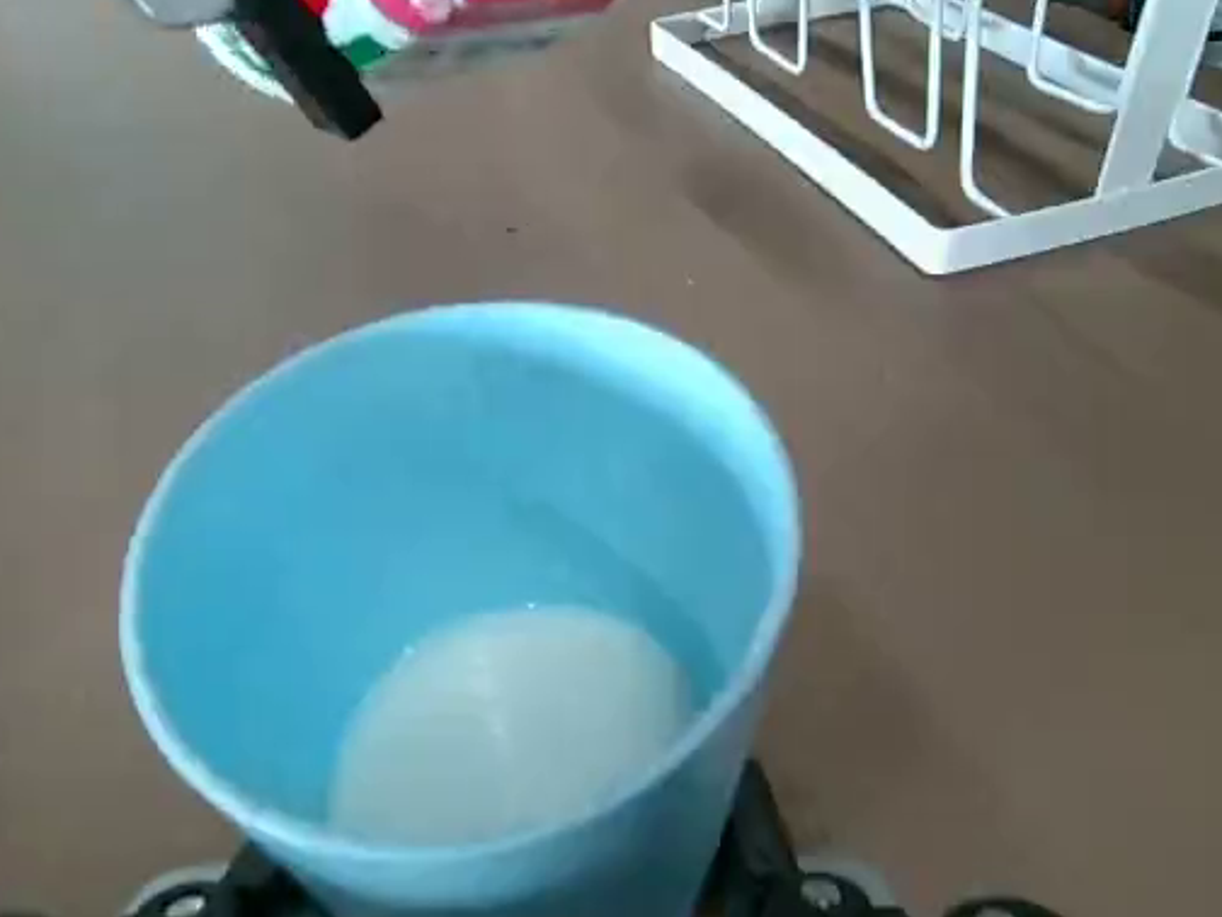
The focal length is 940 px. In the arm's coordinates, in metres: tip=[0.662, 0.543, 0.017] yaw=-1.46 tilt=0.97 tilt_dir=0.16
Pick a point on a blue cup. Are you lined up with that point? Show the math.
Blue cup: at (464, 508)
Where the gripper would land if it went straight down: (536, 791)
Error right in the image ~ -0.008 m
Error up in the image ~ 0.025 m
Image right, in the arm's axes = (cos(yaw), sin(yaw)) = (cos(-1.46), sin(-1.46)) = (0.111, -0.994)
Image up, in the arm's axes = (-sin(yaw), cos(yaw)) = (0.994, 0.111)
Move = error right * image right + error up * image up = -0.008 * (0.111, -0.994) + 0.025 * (0.994, 0.111) = (0.024, 0.011) m
Target = tip + move = (0.662, 0.543) + (0.024, 0.011) = (0.686, 0.554) m
Length of the move = sqrt(0.024**2 + 0.011**2) = 0.026 m
Lined up (within 0.02 m)? 0.026 >= 0.02, so no
